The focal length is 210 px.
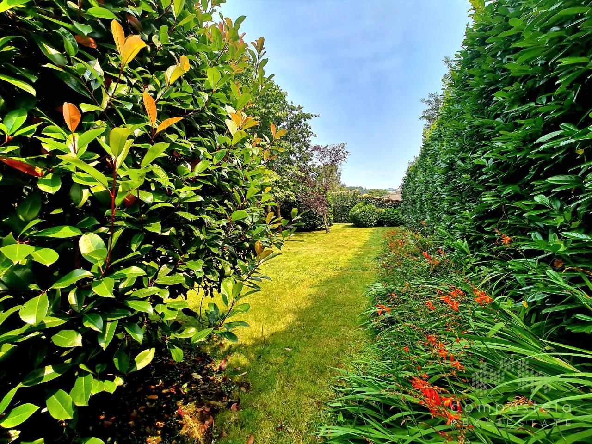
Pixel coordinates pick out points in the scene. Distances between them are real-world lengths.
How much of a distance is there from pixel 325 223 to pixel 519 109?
12.7 meters

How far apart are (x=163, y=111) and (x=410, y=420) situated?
8.00 feet

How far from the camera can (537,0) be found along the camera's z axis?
1.49m

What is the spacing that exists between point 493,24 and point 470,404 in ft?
10.9

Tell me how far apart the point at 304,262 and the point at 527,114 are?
602cm

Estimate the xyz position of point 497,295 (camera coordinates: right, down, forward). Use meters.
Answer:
(1.93, 0.70, 1.99)

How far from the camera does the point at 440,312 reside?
6.92 ft

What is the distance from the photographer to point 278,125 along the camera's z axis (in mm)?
14102

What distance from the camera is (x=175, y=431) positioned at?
62.6 inches

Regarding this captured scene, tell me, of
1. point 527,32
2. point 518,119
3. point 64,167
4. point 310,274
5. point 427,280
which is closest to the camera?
point 64,167

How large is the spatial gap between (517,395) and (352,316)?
2.30m

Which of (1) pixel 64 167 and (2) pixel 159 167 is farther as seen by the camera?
(2) pixel 159 167

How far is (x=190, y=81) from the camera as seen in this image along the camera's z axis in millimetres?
1361

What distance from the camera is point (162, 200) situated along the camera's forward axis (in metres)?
1.01

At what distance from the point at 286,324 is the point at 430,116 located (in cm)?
2993

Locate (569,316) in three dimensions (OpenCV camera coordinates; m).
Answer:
(1.72, 0.59, 1.31)

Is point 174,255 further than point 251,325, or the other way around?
point 251,325

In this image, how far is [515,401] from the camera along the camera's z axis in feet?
3.09

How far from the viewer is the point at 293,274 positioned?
5.80 metres

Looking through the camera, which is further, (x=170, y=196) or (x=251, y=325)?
(x=251, y=325)

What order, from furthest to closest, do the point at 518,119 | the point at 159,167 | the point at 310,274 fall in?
1. the point at 310,274
2. the point at 518,119
3. the point at 159,167

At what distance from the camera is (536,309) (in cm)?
155

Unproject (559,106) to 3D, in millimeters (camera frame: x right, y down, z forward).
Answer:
(1687, -742, 1328)
